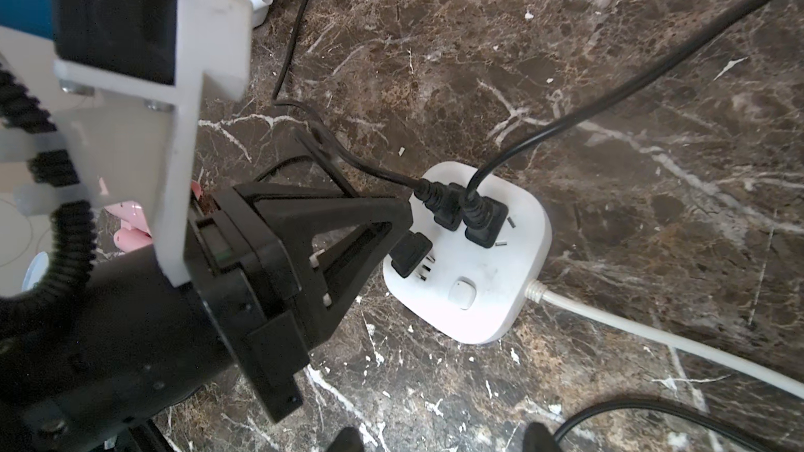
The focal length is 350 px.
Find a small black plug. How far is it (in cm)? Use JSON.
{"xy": [413, 248], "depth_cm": 21.4}
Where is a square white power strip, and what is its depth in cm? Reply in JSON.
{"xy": [464, 291], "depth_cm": 21.4}
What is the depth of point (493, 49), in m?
0.27
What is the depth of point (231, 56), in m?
0.11
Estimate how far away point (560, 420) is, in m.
0.21
